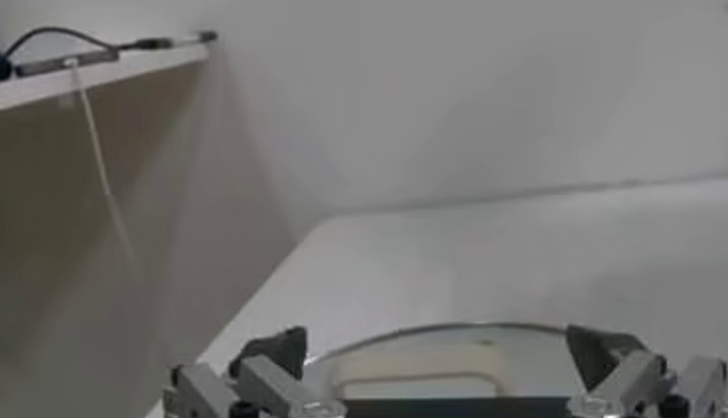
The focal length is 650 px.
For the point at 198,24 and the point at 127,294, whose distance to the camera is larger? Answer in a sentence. Between the point at 198,24 and the point at 127,294, the greater distance from the camera belongs to the point at 127,294.
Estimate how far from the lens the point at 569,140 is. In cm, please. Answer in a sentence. The camera is separated from the point at 569,140 by 65.3 centimeters.
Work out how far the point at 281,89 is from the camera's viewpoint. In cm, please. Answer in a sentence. From the viewpoint of this photo, the point at 281,89 is 72.0 centimeters away.
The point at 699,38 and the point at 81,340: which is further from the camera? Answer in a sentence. Between the point at 699,38 and the point at 81,340, the object deeper in the scene is the point at 81,340.
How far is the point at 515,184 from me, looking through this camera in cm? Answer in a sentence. In camera coordinates, the point at 515,184 has a depth of 68.4 centimeters.
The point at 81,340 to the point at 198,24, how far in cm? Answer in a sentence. The distance separating the point at 81,340 and the point at 198,24 is roughly 47.8 centimeters.
